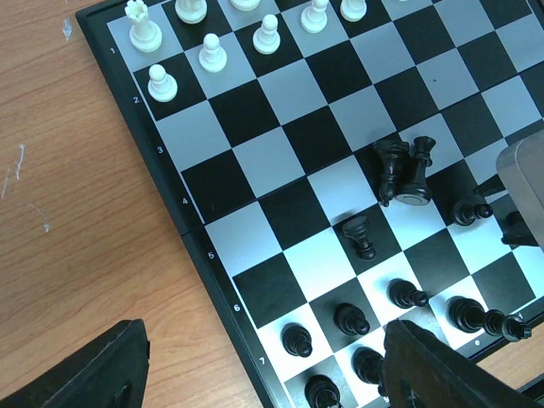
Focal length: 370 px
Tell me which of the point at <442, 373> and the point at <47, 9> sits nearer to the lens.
the point at <442, 373>
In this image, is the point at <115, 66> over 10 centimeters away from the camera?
yep
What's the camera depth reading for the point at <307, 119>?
roughly 21.7 centimeters
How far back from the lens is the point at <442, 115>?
roughly 22.9 centimeters
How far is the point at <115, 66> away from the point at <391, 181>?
roughly 16.8 centimeters
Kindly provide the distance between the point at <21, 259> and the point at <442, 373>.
roughly 21.9 centimeters
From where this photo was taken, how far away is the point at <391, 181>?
roughly 21.0 centimeters
